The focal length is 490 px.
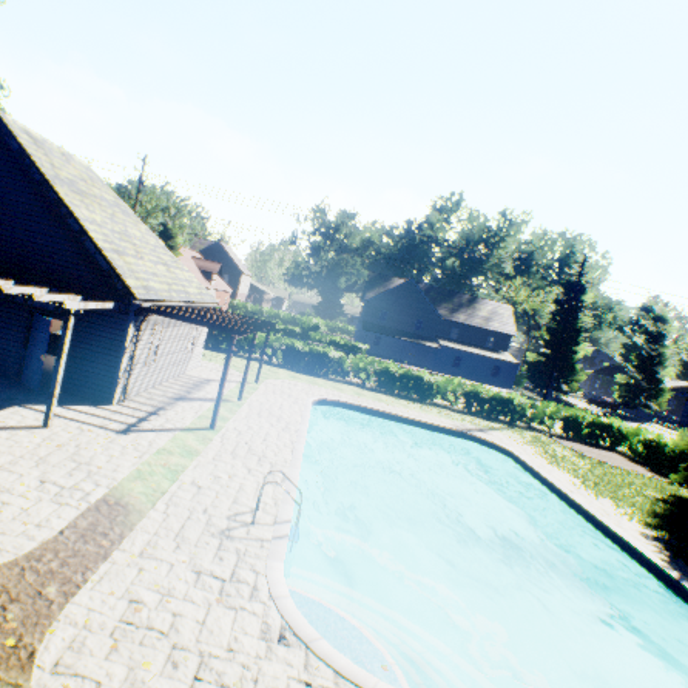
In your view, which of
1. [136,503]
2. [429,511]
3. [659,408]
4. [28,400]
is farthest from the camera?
[659,408]

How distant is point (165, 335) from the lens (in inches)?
714

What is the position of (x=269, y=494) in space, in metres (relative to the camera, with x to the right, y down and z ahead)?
(-1.78, 3.50, 11.35)

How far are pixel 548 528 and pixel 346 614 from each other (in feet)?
47.1

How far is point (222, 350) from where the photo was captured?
33017mm

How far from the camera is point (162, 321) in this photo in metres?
17.4

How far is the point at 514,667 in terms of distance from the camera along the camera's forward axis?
11436 mm

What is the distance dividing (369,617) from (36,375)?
1160cm

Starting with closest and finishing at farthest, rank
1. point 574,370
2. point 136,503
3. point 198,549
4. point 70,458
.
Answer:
point 198,549, point 136,503, point 70,458, point 574,370

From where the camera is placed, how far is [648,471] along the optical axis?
29.3 metres

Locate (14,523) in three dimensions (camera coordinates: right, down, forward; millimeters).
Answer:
(-5254, 2873, 7339)

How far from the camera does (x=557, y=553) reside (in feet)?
61.4

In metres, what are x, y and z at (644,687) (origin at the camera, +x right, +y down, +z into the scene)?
(6.83, 7.93, 12.29)

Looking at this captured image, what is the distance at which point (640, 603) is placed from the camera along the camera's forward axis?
14.3 m

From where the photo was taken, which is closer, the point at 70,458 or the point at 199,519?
the point at 199,519

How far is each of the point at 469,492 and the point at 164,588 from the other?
2127cm

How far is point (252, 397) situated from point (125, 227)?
8586 mm

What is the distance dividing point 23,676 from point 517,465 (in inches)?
860

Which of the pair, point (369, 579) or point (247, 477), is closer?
point (247, 477)

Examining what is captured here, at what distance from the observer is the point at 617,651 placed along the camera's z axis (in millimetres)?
13670

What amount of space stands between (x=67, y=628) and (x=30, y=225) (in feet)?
41.7

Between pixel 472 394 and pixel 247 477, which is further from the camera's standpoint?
pixel 472 394

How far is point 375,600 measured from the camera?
41.0 ft
